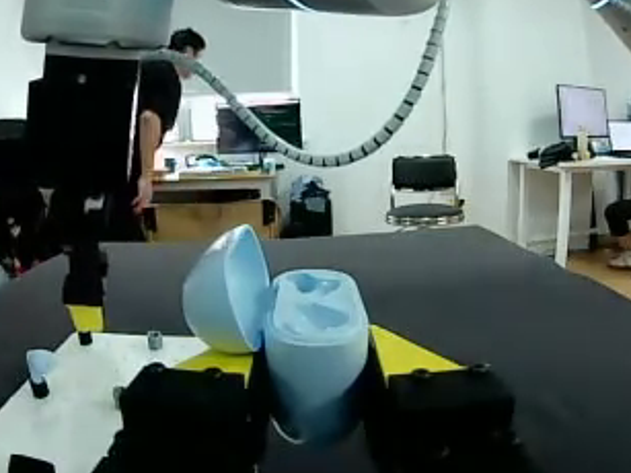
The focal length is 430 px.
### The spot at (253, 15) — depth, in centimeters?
The spot at (253, 15) sits about 260 cm away.

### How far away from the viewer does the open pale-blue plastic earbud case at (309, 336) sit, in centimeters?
Its depth is about 10 cm.

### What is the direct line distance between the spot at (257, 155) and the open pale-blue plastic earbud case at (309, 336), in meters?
Estimated: 2.59 m.

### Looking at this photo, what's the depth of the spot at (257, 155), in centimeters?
Somewhere near 261 cm.

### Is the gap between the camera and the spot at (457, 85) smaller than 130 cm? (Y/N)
N.

